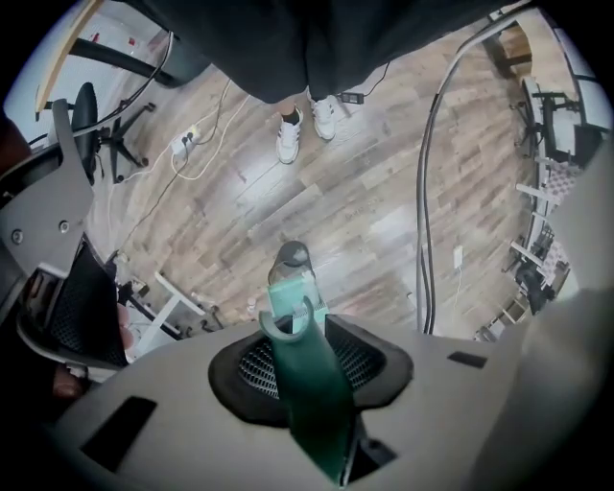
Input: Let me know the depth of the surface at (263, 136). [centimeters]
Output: About 62.3 centimeters
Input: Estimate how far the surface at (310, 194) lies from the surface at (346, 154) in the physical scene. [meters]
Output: About 0.287 meters
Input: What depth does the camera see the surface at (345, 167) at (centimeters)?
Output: About 70.1 centimeters
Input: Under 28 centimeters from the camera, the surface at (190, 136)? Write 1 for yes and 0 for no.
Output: 0
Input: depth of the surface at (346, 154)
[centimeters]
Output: About 67.3 centimeters
